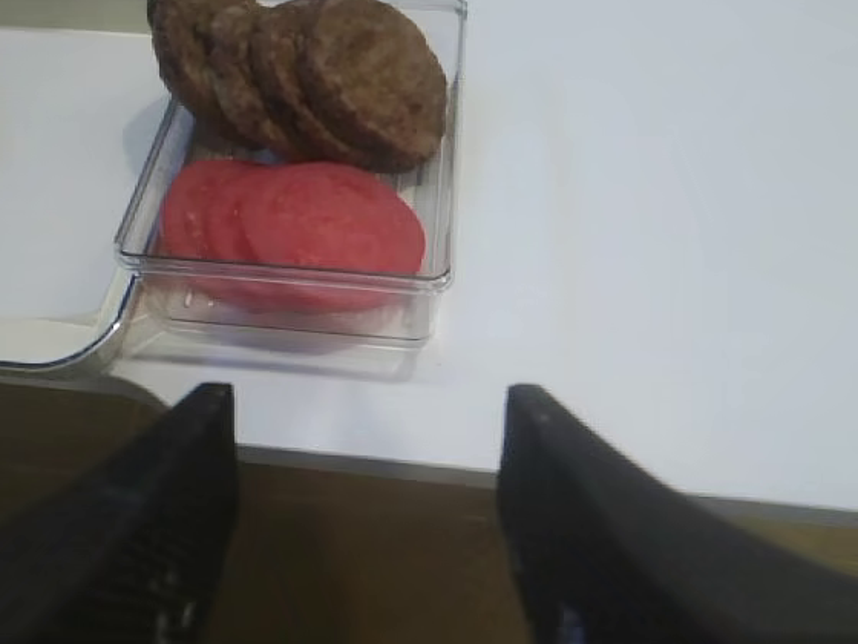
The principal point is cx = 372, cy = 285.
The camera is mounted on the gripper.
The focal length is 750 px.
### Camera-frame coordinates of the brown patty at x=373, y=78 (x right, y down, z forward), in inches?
(0.0, -3.8, 14.0)

